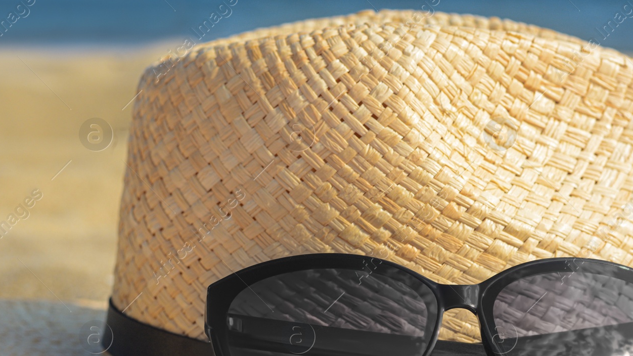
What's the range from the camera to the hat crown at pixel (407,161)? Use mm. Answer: 253
